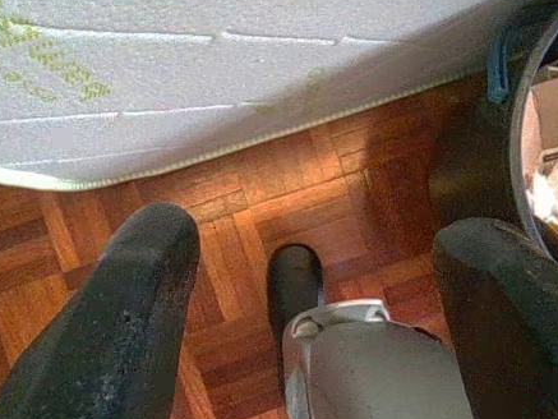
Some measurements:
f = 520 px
1. From where this photo was taken, how far away is point x=539, y=303? Roughly is fine.
roughly 7 cm
2. From where this photo was taken, how far away is point x=280, y=285? Roughly is fine.
roughly 62 cm
3. From where this photo was taken, how far away is point x=160, y=148? Roughly is fine.
roughly 52 cm
4. From where this photo was taken, how far away is point x=224, y=253? Roughly is fine.
roughly 65 cm
